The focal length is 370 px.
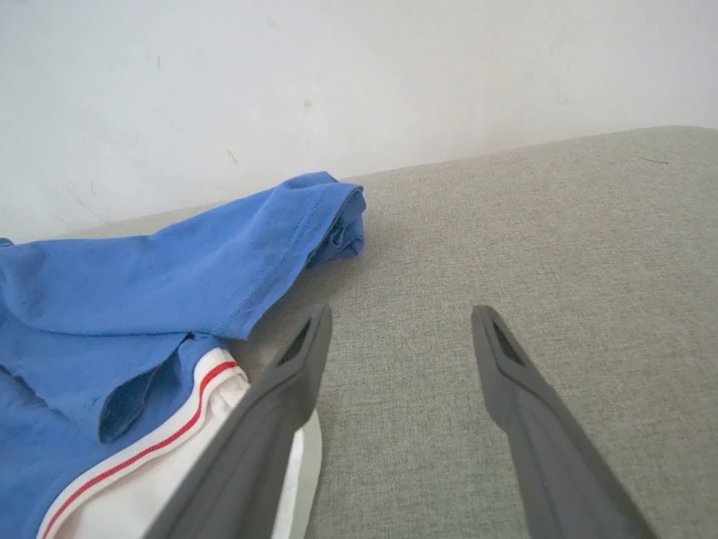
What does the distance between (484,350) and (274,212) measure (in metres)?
0.17

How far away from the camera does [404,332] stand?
0.20m

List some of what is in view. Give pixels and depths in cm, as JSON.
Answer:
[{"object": "pale wall", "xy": [404, 75], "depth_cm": 44.5}]

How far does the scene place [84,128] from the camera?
531mm

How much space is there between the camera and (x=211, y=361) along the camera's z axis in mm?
190

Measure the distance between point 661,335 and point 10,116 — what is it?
0.74 meters

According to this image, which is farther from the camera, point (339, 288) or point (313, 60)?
point (313, 60)

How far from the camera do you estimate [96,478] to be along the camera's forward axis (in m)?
0.17

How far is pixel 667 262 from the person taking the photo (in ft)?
0.65

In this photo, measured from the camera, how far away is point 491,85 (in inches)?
17.25

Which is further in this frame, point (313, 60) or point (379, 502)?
point (313, 60)

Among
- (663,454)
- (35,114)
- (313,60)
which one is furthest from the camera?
(35,114)

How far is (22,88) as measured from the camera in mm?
503

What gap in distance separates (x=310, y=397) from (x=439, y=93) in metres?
0.45

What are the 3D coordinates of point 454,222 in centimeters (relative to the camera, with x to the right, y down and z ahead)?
(7.3, -3.6, 27.9)

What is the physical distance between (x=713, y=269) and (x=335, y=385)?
0.734ft

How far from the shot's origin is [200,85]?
48.0 centimetres

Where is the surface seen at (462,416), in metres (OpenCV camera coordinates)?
(0.047, 0.067, 0.160)
